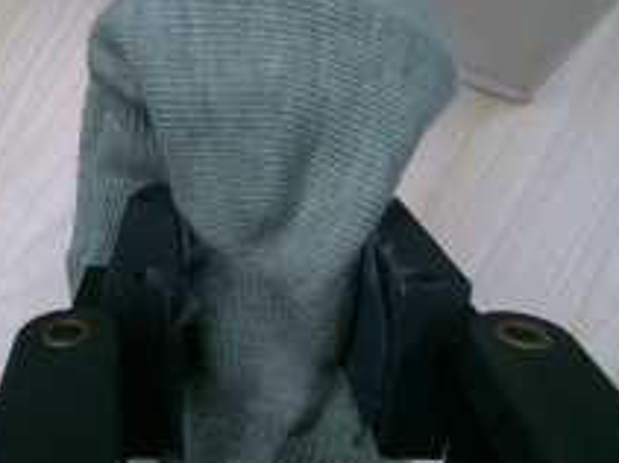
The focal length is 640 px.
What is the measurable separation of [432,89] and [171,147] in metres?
0.04

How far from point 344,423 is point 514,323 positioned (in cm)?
3.2

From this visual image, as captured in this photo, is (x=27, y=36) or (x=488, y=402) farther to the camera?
(x=27, y=36)

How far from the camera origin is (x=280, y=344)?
95 mm

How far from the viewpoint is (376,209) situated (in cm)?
9.6

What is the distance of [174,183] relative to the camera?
3.69 inches

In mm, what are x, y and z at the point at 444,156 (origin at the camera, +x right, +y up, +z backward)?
(49, 28, -246)

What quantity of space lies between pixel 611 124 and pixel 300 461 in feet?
0.66

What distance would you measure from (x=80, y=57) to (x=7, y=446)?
232 millimetres

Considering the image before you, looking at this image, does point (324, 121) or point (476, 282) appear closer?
point (324, 121)

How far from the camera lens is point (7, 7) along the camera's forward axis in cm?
25.8

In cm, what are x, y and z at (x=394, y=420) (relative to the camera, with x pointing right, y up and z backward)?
(1.1, -2.4, -8.7)

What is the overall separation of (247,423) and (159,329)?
0.084ft

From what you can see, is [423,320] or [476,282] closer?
[423,320]

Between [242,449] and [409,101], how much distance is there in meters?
0.06

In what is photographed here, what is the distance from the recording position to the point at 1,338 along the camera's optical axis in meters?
0.24

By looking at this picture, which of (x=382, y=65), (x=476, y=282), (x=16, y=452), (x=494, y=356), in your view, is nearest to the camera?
(x=16, y=452)

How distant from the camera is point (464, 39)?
0.22 metres

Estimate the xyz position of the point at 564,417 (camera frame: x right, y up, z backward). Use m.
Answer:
(0.023, -0.017, -0.064)

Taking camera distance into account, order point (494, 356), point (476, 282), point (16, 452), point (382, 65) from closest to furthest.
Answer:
point (16, 452)
point (494, 356)
point (382, 65)
point (476, 282)

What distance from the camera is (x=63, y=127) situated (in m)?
0.25

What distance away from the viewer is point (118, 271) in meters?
0.08

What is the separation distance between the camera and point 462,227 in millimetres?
242
